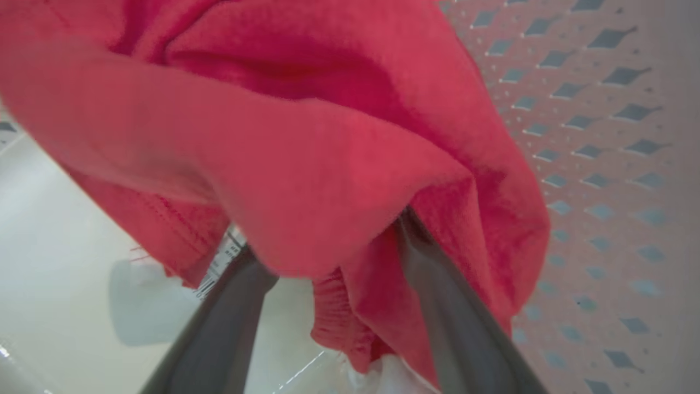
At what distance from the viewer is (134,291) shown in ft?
0.453

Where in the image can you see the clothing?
(306,142)

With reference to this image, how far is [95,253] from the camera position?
0.132 meters

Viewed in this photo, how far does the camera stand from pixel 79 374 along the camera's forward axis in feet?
0.435

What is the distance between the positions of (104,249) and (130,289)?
0.025 meters

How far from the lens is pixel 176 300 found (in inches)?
5.66

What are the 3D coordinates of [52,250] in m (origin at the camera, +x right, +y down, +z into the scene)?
(-0.149, 0.032, 0.127)

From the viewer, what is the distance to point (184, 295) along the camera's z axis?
145 mm

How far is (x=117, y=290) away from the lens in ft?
0.445

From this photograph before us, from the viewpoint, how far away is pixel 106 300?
13.4 cm

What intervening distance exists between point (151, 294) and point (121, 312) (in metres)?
0.018

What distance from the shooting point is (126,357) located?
13.9 centimetres

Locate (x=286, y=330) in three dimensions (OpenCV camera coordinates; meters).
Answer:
(-0.037, 0.083, 0.154)
